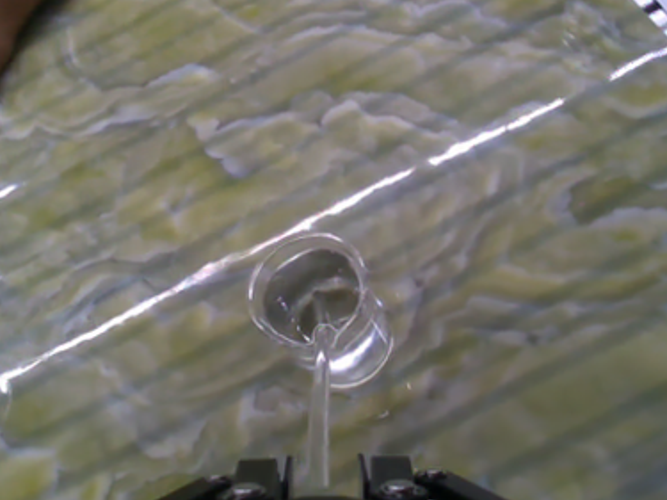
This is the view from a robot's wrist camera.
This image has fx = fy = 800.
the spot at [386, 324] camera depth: 52 cm
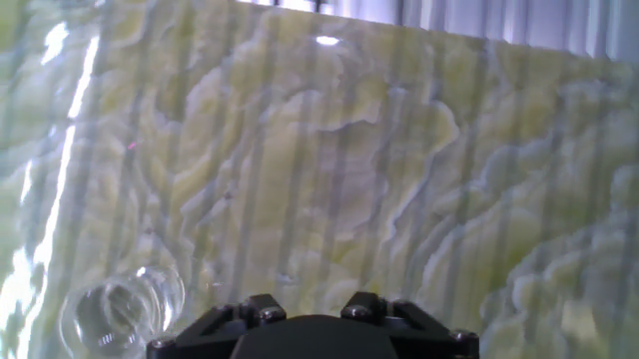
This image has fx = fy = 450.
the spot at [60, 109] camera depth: 43 cm
